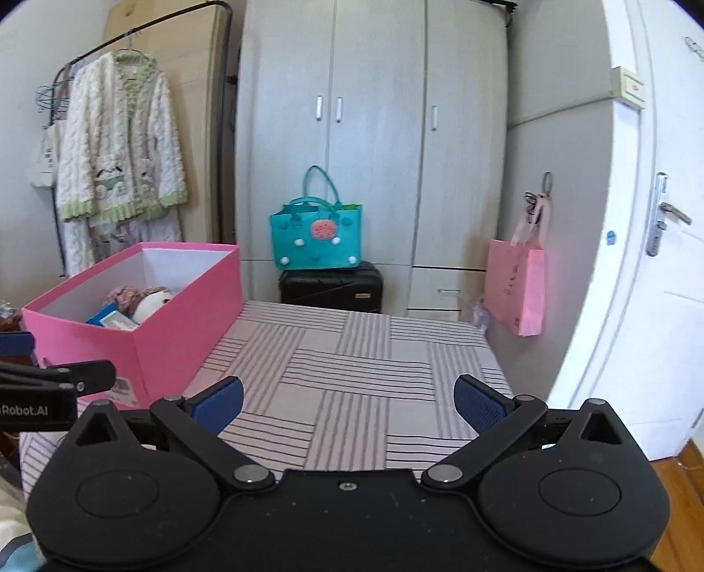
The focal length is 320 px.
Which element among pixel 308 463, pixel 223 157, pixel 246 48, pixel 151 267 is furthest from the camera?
pixel 223 157

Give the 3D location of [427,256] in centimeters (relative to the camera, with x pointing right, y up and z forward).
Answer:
(31.6, 19.6, 127.4)

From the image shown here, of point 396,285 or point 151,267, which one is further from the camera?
point 396,285

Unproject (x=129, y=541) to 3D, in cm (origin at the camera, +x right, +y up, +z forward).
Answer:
(-3.3, -3.5, 3.1)

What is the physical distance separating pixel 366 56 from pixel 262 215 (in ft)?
2.415

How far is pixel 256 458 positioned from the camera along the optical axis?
0.867 feet

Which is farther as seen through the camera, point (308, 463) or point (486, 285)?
point (486, 285)

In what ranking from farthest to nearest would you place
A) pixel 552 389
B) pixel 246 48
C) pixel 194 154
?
pixel 194 154, pixel 246 48, pixel 552 389

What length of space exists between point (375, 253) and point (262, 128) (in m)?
0.651

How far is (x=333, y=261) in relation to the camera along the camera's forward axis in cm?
109.6

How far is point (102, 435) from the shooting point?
0.210ft

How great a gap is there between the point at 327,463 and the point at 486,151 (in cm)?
124.6

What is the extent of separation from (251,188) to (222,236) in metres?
0.366

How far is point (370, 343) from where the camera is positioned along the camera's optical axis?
0.465 meters

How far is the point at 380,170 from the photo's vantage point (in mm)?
1135

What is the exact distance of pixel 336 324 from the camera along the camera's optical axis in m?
0.511

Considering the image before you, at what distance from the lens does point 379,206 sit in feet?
3.911

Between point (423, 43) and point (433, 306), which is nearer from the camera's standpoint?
point (423, 43)

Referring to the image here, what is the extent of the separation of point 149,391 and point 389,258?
1108mm

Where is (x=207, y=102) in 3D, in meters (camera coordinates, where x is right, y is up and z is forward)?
(-0.582, 0.844, 1.082)

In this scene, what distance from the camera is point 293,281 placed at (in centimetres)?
107.1

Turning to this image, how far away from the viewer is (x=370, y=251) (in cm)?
126.6

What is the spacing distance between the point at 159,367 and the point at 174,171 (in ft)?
3.619
